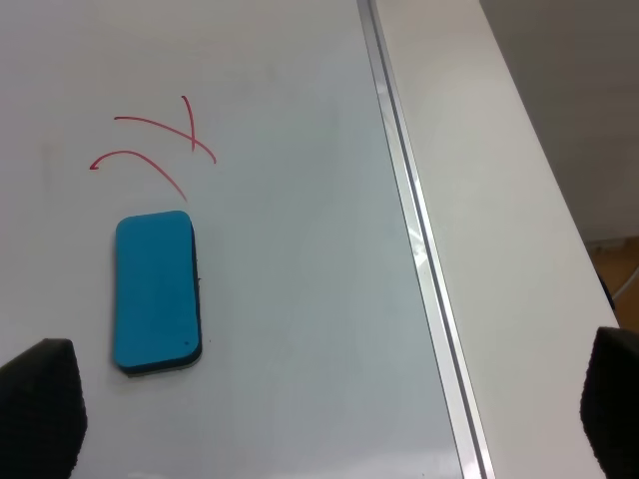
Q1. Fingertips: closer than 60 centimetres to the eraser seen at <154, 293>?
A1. Yes

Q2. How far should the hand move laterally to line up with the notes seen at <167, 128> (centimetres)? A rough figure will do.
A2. Left 12 centimetres

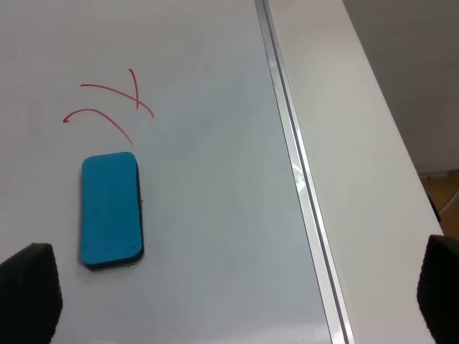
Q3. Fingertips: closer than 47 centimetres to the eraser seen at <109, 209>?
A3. Yes

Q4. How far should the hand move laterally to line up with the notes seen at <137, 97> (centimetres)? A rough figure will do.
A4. Left 10 centimetres

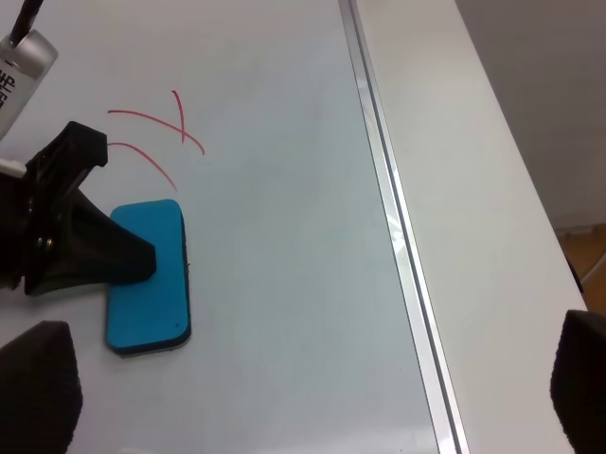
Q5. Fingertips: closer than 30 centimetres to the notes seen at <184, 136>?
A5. No

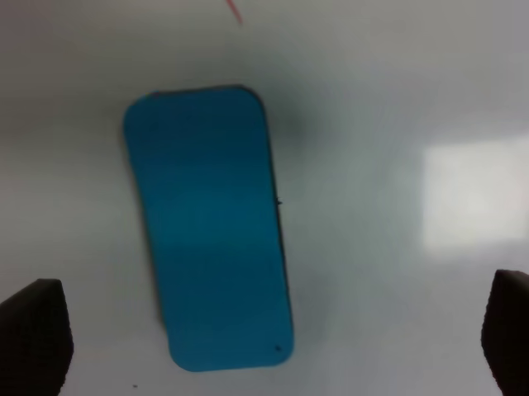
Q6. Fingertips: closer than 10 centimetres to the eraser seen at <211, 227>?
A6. Yes

